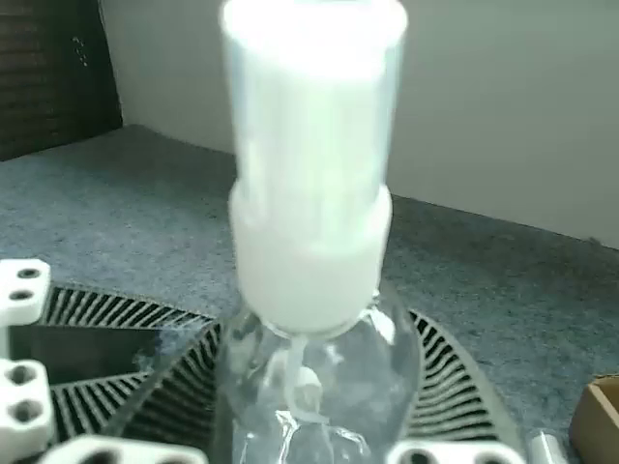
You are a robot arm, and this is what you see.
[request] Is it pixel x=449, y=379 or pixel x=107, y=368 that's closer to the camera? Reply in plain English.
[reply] Pixel x=449, y=379 sits closer.
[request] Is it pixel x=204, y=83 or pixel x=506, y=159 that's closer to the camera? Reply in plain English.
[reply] Pixel x=506, y=159 sits closer.
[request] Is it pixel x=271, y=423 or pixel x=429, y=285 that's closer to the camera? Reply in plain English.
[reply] Pixel x=271, y=423 sits closer.
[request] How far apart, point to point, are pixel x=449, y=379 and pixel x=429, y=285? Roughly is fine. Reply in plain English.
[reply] Looks like 270 mm.
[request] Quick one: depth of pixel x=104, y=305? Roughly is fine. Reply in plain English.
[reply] Close to 132 mm.
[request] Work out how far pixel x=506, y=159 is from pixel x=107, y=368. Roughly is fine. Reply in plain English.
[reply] The distance is about 402 mm.
